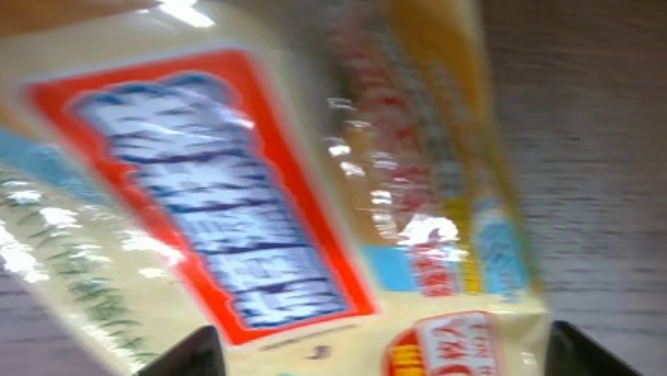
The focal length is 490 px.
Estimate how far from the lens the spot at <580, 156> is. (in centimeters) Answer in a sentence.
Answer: Measured from the camera, the spot at <580, 156> is 12.9 cm away.
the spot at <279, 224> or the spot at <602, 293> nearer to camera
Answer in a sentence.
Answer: Looking at the spot at <279, 224> and the spot at <602, 293>, the camera sits closer to the spot at <279, 224>.
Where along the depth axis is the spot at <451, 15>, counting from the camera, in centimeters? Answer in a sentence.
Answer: The spot at <451, 15> lies at roughly 9.6 cm from the camera.
